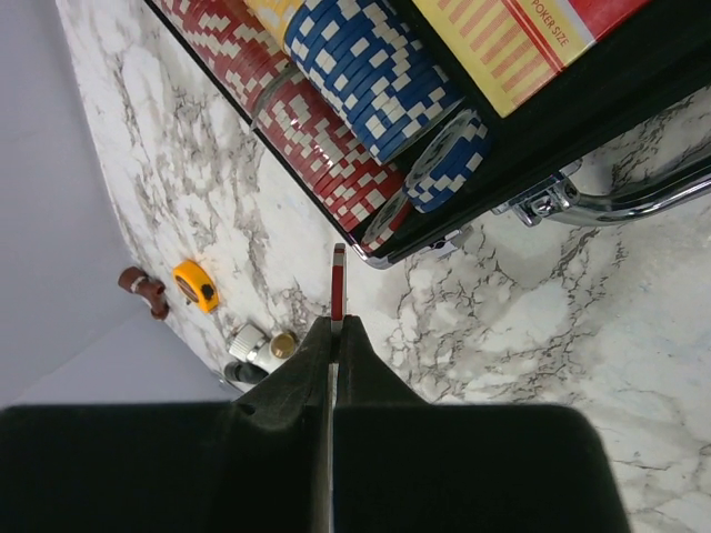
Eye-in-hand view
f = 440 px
How far does the camera sit from the surface at 506,169?
The depth is 0.13 m.
Distance of the surface at 88,340 relative to the surface at 48,79?
Somewhere around 0.54 m.
How far is it from the surface at 562,352 over to the surface at 393,107?
Roughly 0.15 m.
i need the depth for the surface at 239,205
Somewhere near 0.35 m.
what is distance of the surface at 88,340 to the camera
Depth: 0.79 m.
Distance of the surface at 239,205 relative to the surface at 253,112?
It comes to 0.17 m.
